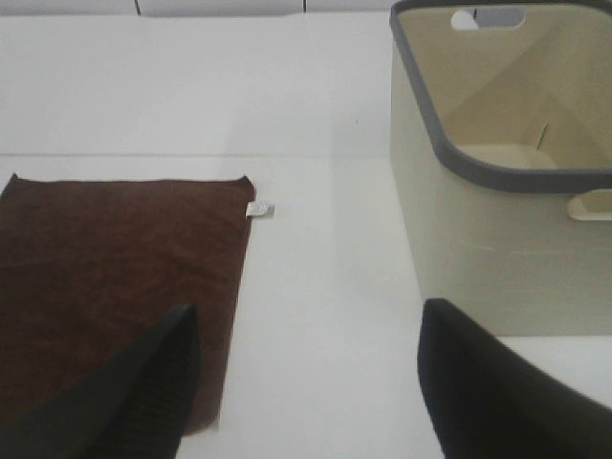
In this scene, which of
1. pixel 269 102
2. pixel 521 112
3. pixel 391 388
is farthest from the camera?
pixel 269 102

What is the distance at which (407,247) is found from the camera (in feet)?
1.843

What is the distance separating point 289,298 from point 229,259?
0.089m

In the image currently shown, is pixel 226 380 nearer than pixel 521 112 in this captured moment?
Yes

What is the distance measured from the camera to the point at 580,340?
0.460 metres

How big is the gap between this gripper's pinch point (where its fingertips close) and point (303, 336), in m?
0.362

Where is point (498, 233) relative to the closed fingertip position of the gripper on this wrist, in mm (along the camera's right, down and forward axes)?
(143, -16, 237)

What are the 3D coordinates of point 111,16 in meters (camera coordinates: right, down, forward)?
(-0.470, -0.474, 1.165)

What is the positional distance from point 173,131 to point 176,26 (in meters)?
0.467

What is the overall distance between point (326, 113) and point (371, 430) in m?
0.531

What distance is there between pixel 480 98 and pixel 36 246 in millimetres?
583

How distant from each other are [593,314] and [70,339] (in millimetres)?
486

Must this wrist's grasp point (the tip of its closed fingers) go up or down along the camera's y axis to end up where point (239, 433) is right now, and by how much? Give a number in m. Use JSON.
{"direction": "down", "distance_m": 0.152}

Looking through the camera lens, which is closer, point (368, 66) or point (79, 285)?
point (79, 285)

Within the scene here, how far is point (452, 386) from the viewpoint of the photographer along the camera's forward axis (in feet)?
0.325

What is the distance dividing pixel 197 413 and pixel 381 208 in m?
0.328

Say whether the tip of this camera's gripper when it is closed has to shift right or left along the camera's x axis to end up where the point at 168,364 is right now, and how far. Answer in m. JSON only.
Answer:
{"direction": "left", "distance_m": 0.027}

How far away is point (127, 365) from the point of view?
8.7cm

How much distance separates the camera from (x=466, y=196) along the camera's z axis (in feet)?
1.132

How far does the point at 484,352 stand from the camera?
0.298 ft

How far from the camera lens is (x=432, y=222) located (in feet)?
1.351

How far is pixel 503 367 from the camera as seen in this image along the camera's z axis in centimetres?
8.5

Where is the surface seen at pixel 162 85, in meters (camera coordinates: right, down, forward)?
(-0.264, -0.234, 0.882)

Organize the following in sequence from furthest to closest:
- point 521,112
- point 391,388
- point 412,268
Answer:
1. point 521,112
2. point 412,268
3. point 391,388

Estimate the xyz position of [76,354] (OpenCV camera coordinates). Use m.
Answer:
(-0.216, 0.133, 0.454)

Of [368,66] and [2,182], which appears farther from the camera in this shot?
[368,66]

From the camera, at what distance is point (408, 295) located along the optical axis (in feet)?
1.667
